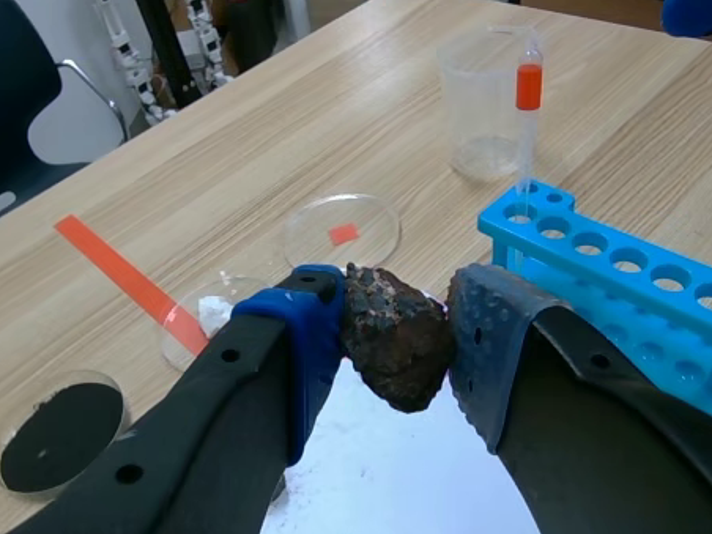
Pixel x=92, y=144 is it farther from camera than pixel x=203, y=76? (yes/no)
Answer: no
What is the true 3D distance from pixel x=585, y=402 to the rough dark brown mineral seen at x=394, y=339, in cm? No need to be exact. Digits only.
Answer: 5
